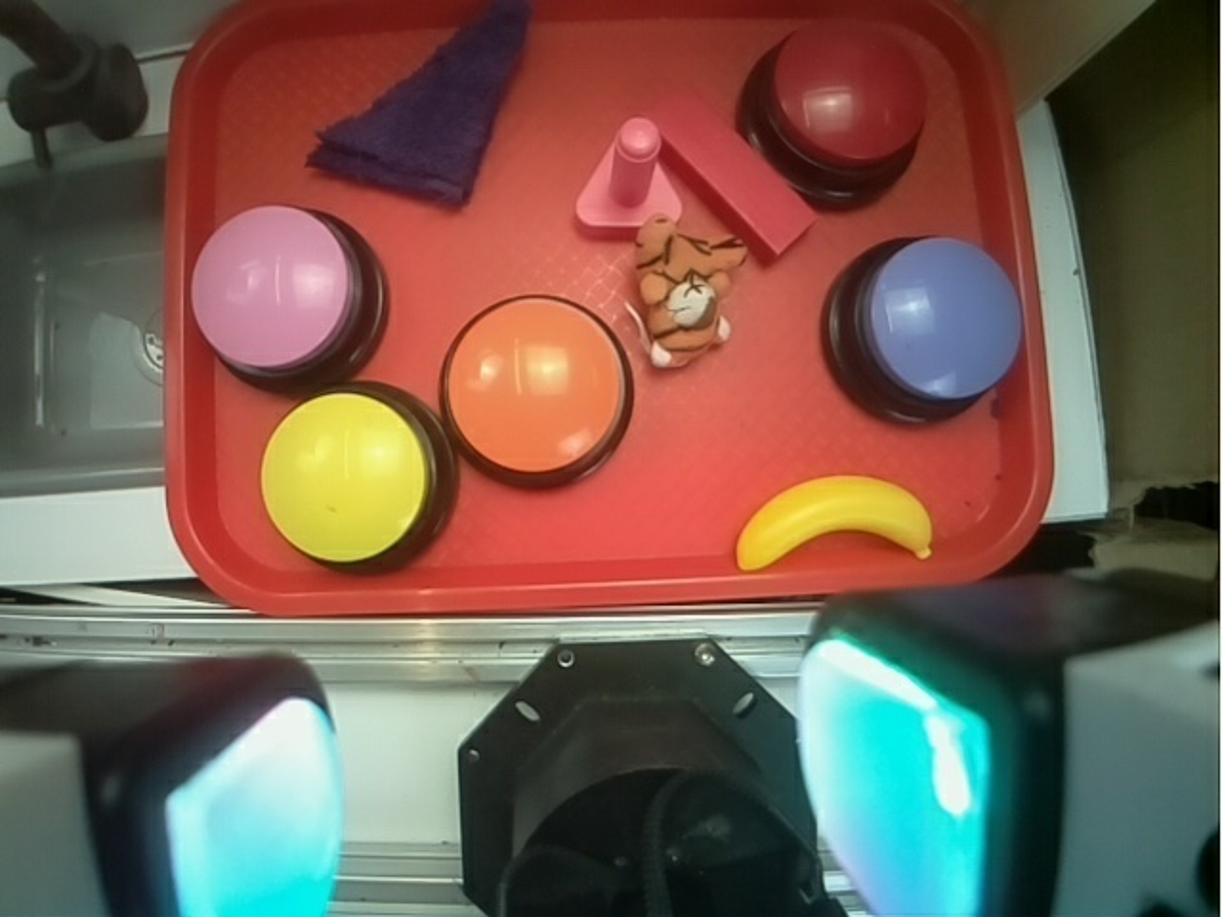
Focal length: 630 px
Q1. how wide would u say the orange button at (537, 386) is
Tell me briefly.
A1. 0.079 m wide.

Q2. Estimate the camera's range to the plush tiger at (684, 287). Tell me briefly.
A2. Roughly 0.264 m.

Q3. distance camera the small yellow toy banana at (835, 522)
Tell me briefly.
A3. About 0.271 m from the camera.

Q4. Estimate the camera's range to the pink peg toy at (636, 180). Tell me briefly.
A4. Somewhere near 0.259 m.

